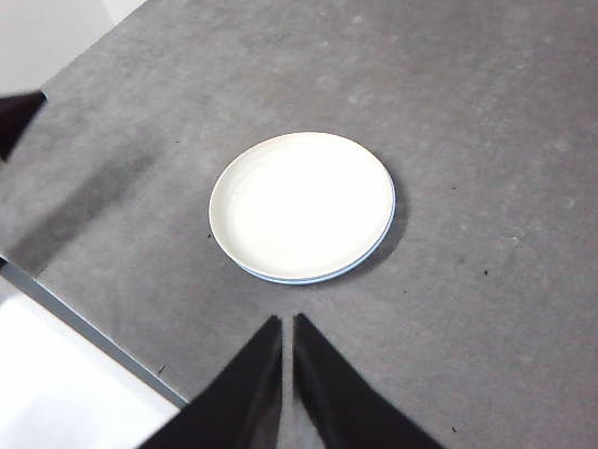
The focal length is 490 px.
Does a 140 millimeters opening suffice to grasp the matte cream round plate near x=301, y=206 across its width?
no
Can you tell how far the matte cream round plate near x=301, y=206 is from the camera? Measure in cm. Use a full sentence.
From the viewpoint of this photo, the matte cream round plate near x=301, y=206 is 55.4 centimeters away.
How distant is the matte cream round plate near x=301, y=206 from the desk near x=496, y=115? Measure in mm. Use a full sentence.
Measured in 3D, the distance from the desk near x=496, y=115 to the matte cream round plate near x=301, y=206 is 256 millimeters.
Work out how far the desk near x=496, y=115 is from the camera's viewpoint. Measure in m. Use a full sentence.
Along the camera's viewing axis, the desk near x=496, y=115 is 0.584 meters out.
